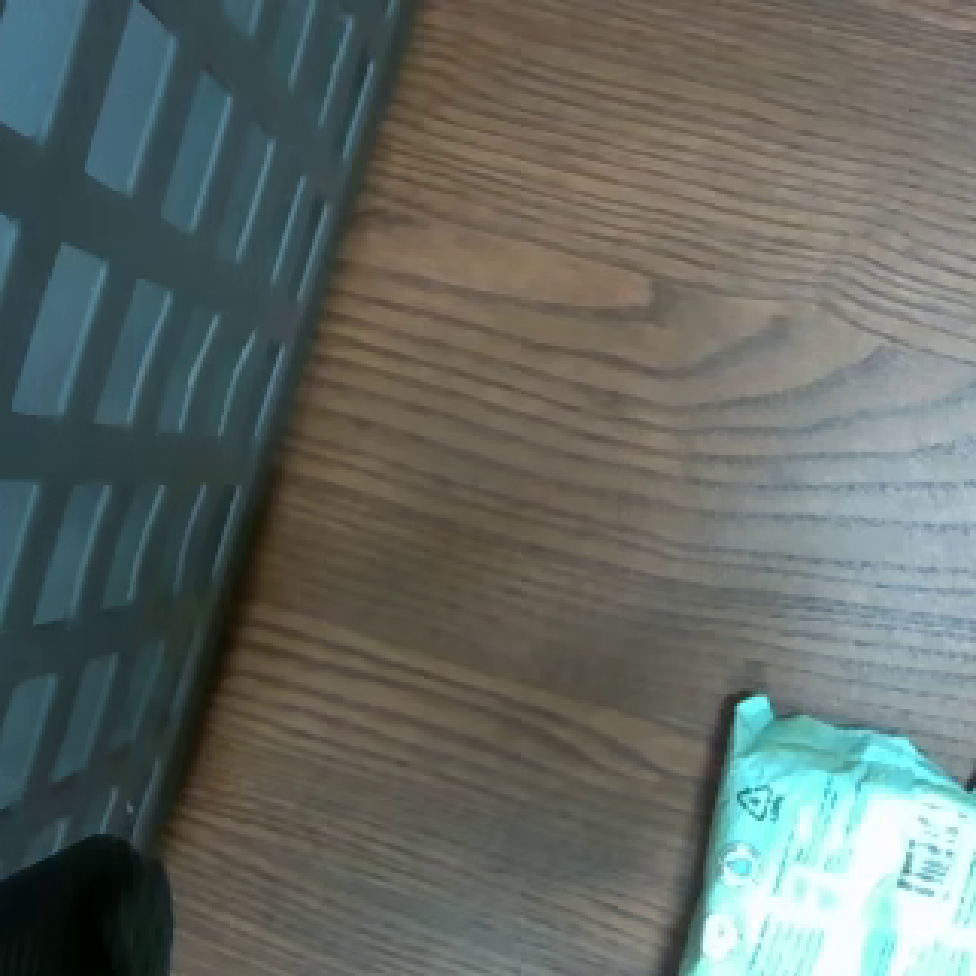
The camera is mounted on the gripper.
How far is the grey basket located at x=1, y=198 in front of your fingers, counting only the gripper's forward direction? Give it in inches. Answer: about 2.6 inches
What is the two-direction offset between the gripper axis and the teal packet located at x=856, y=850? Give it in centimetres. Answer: right by 6.2 centimetres, down by 11.2 centimetres
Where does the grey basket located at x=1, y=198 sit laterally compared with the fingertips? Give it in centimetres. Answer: left by 8.2 centimetres
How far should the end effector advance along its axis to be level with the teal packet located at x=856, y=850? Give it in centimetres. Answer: about 12.6 centimetres
